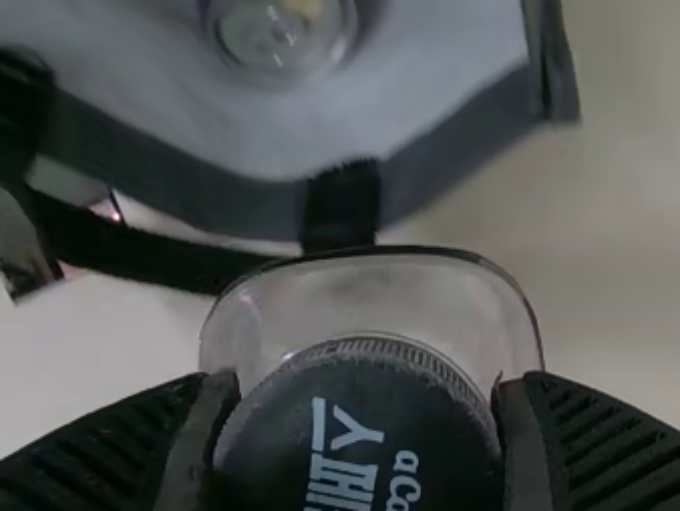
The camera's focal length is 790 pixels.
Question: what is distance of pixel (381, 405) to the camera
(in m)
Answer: 0.095 metres

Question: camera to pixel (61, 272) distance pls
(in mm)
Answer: 373 millimetres

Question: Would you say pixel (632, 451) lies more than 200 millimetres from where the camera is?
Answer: No

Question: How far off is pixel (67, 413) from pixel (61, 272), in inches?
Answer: 2.6 inches

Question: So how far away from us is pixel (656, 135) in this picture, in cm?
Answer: 37.8 centimetres

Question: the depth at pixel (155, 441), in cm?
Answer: 10.0 centimetres

